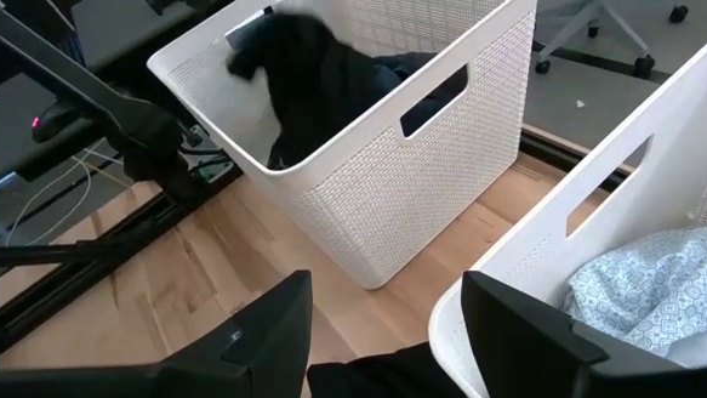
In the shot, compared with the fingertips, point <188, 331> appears lower.
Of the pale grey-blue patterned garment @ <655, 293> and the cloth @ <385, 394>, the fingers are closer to the pale grey-blue patterned garment.
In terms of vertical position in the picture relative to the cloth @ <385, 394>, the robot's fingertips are further up.
